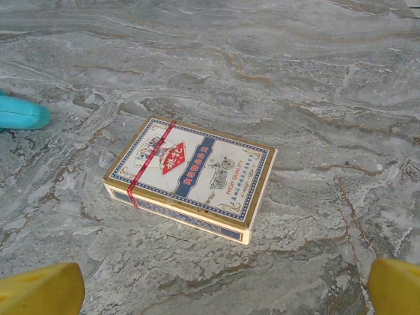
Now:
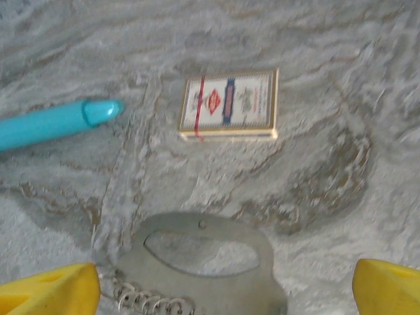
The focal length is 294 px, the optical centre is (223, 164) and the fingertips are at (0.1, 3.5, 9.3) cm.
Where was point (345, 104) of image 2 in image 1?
[356, 229]
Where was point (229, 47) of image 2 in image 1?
[221, 104]
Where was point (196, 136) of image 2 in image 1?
[129, 197]
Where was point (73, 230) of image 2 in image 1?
out of view
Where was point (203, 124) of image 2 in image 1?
[145, 184]
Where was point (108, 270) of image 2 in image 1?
out of view
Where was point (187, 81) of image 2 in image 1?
[149, 120]
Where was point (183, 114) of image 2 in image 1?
[122, 159]
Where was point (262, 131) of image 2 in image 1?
[230, 226]
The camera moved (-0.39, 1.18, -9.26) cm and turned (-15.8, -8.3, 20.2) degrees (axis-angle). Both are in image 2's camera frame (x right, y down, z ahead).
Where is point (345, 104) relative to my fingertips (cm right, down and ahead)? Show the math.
Same point in image 1: (356, 229)
Lens distortion: small
With the camera's turn undone = (356, 229) rotated by (15.8, 8.3, -20.2) degrees = (412, 89)
Parallax in x = 412 − 345 = 67 px
Pixels from centre = 412 − 223 = 189 px
Depth = (focal length × move right − pixels from centre × move ahead) ÷ parallax = (294 × (-0.39) − 189 × (-9.26)) ÷ 67 = (-114.66 − (-1750.14)) ÷ 67 = 1635.48 ÷ 67 = 24.4 cm
Right of the camera ≈ 10.3 cm
Down from the camera ≈ -5.1 cm
From the fingertips = (right, down, depth) − fingertips = (10.3, -5.1, 24.4) − (0.1, 3.5, 9.3) = (10.2, -8.6, 15.1) cm
Would closing now pinch that exact spot? no
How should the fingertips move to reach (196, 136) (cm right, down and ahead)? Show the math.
Same point in image 1: (129, 197)
Lens distortion: small
With the camera's turn undone = (129, 197) rotated by (15.8, 8.3, -20.2) degrees = (176, 139)
Parallax in x = 176 − 196 = -20 px
Pixels from centre = 176 − 223 = -47 px
Depth = (focal length × move right − pixels from centre × move ahead) ÷ parallax = (294 × (-0.39) − (-47) × (-9.26)) ÷ (-20) = (-114.66 − 435.22) ÷ (-20) = -549.88 ÷ (-20) = 27.5 cm
Right of the camera = (x − centre x) × depth ÷ focal length = (196 − 223) × 27.5 ÷ 294 = -2.5 cm
Down from the camera = (y − centre y) × depth ÷ focal length = (136 − 164) × 27.5 ÷ 294 = -2.6 cm
From the fingertips = (right, down, depth) − fingertips = (-2.5, -2.6, 27.5) − (0.1, 3.5, 9.3) = (-2.6, -6.1, 18.2) cm
Would closing now pinch that exact spot? no
